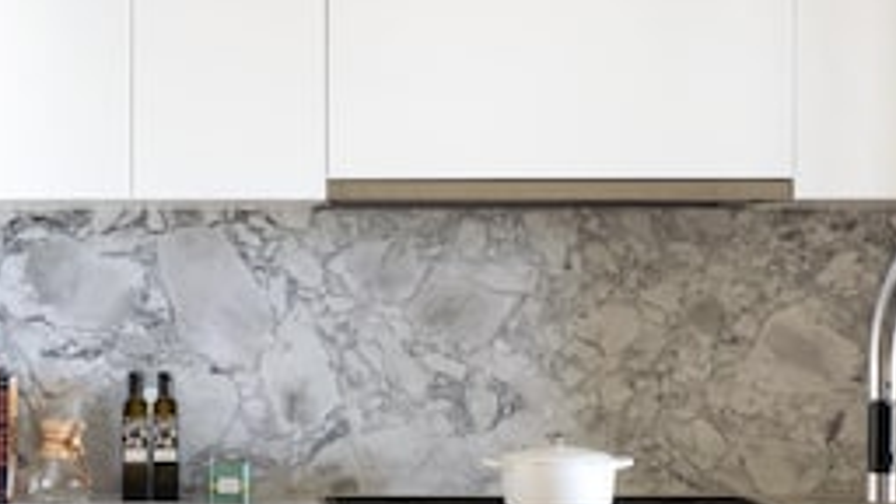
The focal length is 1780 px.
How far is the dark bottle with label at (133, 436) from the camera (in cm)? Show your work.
Endpoints: (135, 370), (135, 501)
True size ≈ 25.7 cm
Apparent size = 501 - 370 = 131 px
Distance from the camera = focal length · true size / apparent size = 1780 · 25.7 / 131 = 349.2 cm
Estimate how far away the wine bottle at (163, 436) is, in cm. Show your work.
Endpoints: (165, 370), (165, 501)
True size ≈ 25.7 cm
Apparent size = 501 - 370 = 131 px
Distance from the camera = focal length · true size / apparent size = 1780 · 25.7 / 131 = 349.2 cm
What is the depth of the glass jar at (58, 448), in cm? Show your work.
Endpoints: (59, 394), (58, 501)
True size ≈ 21.7 cm
Apparent size = √((59 - 58)² + (501 - 394)²) = 107 px
Distance from the camera = focal length · true size / apparent size = 1780 · 21.7 / 107 = 361.0 cm
